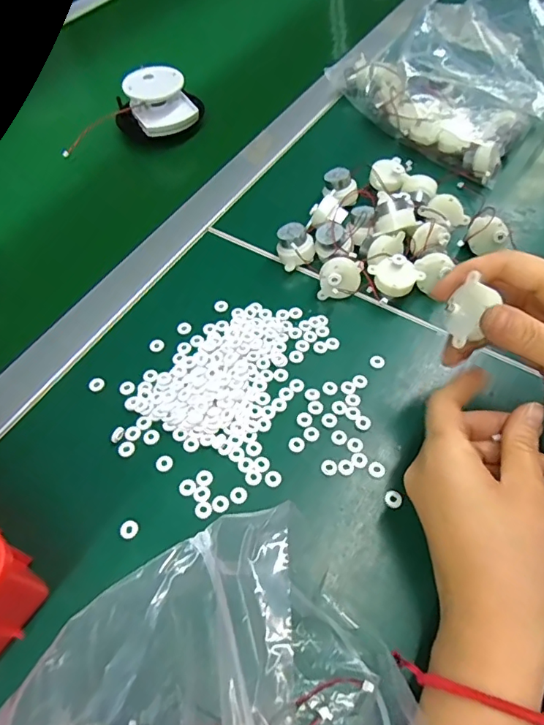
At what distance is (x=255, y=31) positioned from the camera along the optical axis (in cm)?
141.0

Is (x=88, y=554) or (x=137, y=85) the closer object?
(x=88, y=554)

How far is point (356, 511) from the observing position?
30.8 centimetres

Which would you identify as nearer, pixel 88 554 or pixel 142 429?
pixel 88 554

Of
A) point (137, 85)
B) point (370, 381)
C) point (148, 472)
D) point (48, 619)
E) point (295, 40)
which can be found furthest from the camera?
point (295, 40)

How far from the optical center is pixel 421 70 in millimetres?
470

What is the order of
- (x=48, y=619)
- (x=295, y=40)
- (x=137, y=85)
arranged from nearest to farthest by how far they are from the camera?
1. (x=48, y=619)
2. (x=137, y=85)
3. (x=295, y=40)

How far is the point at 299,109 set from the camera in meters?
0.576

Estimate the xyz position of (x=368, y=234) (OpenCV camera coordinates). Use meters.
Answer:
(0.083, -0.110, 0.413)

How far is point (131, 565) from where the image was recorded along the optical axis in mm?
286

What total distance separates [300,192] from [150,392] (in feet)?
0.881

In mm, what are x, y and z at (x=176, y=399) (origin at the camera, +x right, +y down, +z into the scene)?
(-68, 26, 343)

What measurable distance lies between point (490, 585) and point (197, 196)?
415 mm

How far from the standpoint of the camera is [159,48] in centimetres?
142.7

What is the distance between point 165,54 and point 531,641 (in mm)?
1670

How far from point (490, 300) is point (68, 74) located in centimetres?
94.7

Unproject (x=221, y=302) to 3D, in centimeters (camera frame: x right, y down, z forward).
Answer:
(-4.1, -4.9, 39.6)

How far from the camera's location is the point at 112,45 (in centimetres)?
138.8

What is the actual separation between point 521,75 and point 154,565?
1.778 feet

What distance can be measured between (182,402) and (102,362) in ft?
0.245

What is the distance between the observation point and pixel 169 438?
33.3 cm

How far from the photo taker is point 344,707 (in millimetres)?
247

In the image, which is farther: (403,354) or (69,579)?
(403,354)
